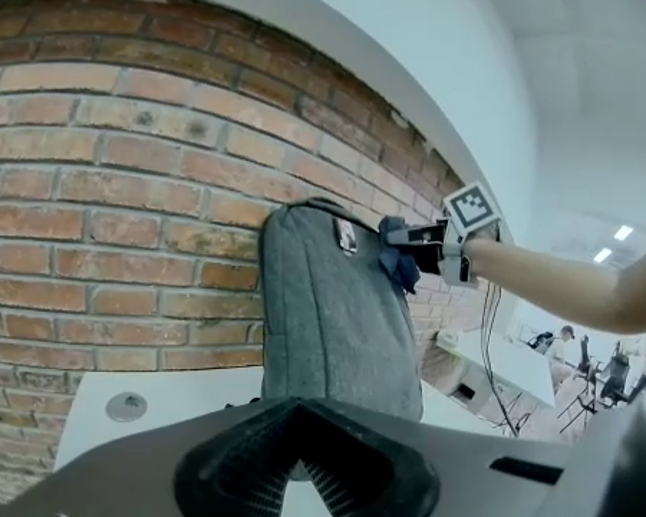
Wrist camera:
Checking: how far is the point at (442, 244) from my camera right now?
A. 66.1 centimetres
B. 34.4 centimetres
B
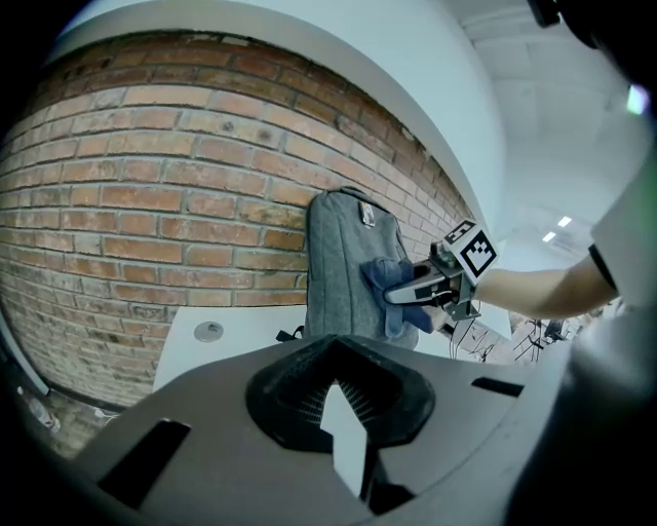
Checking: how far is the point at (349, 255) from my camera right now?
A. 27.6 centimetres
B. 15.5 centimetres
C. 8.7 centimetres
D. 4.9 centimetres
A
